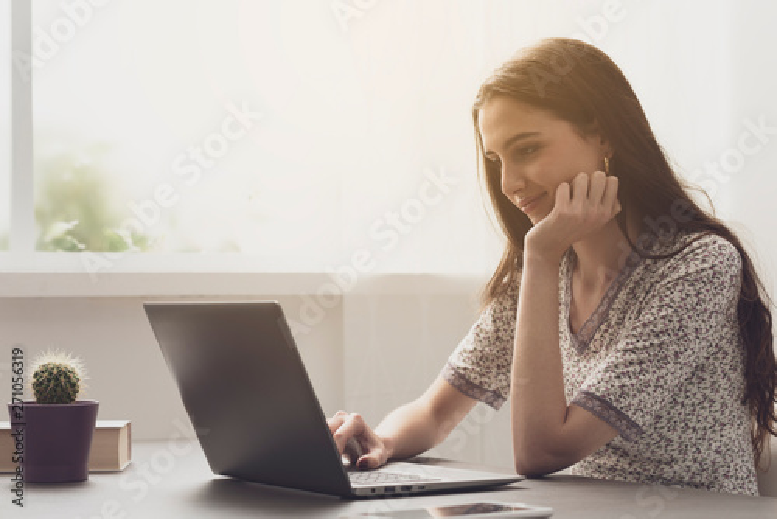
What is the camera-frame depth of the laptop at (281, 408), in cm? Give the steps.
Opposite edges: (143, 306), (520, 479)
Physical span parallel to the image plane ≈ 40.6 cm
Span in the image = sqrt((520 - 143)^2 + (479 - 306)^2) = 415 px
Focal length ≈ 2110 px
Distance = focal length * physical span / span in the image = 2110 * 40.6 / 415 = 206.4 cm
